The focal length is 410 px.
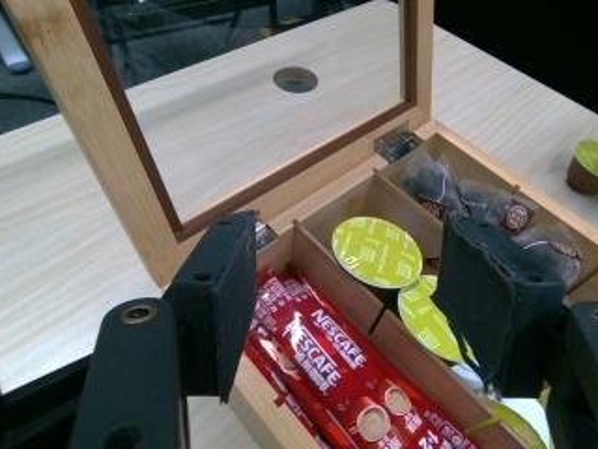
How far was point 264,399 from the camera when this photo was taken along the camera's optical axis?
0.574 feet

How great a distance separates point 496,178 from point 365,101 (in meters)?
0.105

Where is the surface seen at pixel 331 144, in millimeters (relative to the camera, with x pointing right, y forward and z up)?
(21, 255, 50)

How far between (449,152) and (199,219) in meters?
0.189

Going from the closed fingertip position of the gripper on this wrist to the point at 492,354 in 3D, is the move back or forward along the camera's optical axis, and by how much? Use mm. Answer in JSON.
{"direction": "back", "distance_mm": 35}

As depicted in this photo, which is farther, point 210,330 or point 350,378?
point 350,378

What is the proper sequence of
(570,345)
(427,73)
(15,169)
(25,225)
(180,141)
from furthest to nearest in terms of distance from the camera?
(15,169) → (25,225) → (427,73) → (180,141) → (570,345)

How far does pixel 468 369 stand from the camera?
0.737 feet

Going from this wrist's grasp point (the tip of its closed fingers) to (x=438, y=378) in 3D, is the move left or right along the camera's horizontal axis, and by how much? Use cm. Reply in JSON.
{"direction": "right", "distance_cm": 5.4}

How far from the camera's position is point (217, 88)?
0.202 m

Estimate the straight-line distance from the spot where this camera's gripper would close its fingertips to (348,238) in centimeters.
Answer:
11.8

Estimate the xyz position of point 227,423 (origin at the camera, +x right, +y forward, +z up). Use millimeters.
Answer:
(-41, 236, -115)

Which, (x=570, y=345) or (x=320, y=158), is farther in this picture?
(x=320, y=158)

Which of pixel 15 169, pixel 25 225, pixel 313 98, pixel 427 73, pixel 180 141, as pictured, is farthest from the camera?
pixel 15 169

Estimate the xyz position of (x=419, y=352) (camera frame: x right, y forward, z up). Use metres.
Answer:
(0.060, 0.198, -0.063)

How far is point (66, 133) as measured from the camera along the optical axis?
371 mm

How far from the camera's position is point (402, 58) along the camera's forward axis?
27.2cm

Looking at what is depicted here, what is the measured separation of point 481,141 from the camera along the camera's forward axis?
408 mm

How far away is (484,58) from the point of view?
51.0 cm

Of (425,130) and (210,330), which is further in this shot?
(425,130)

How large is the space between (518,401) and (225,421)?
6.31 inches

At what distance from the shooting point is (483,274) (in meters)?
0.081

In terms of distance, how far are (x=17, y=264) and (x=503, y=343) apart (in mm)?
317

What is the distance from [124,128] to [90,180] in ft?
0.660

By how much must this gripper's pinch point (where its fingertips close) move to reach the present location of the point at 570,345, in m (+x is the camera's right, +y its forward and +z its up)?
(0.031, -0.048, -0.012)

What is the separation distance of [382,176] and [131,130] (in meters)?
0.154

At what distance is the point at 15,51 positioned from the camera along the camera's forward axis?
1.435 meters
